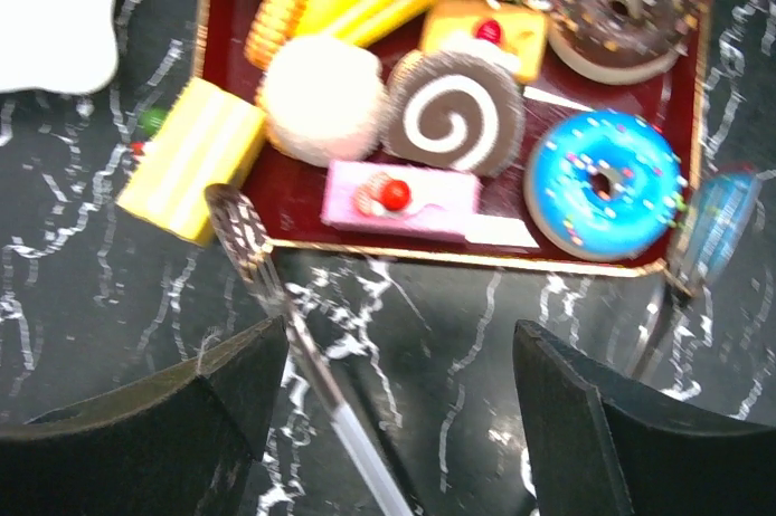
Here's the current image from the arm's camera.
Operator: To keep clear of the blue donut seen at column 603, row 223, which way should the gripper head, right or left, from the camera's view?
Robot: Left
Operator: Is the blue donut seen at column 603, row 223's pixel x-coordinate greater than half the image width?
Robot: Yes
